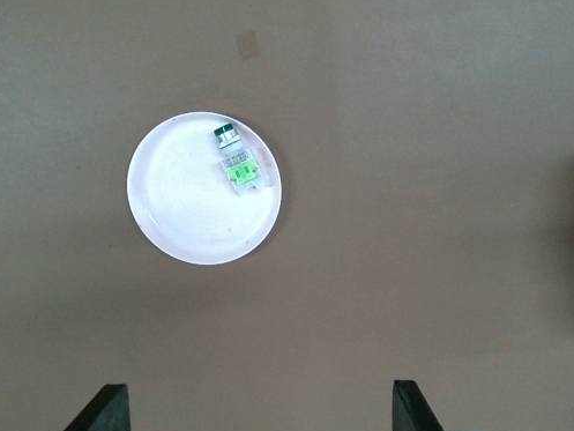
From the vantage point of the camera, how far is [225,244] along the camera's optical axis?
566mm

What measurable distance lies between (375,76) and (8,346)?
591mm

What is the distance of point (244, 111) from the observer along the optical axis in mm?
538

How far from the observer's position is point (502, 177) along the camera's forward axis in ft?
1.815

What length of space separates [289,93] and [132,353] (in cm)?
39.8

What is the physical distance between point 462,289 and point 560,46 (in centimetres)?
31.6

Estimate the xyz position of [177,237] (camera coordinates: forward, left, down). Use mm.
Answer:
(565, 138, 28)

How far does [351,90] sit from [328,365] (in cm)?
36.0

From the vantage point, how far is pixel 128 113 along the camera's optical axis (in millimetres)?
538

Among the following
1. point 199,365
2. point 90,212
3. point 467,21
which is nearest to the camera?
point 467,21

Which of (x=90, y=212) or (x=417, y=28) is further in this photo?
(x=90, y=212)

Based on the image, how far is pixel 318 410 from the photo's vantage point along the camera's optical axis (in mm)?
617

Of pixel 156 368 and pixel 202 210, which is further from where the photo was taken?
pixel 156 368

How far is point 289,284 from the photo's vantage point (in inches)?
22.86

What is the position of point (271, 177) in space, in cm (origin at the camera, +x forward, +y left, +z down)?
(54.5, 1.8, -4.6)

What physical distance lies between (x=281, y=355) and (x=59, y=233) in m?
0.327

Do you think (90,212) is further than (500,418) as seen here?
No

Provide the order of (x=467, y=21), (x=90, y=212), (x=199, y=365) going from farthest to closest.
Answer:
1. (x=199, y=365)
2. (x=90, y=212)
3. (x=467, y=21)

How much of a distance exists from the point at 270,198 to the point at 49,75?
0.980ft

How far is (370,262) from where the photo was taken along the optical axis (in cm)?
57.5

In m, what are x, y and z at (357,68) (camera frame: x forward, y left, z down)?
(0.528, -0.083, -0.173)

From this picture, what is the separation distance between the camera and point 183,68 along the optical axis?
0.529 m

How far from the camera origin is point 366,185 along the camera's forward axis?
55.5 cm
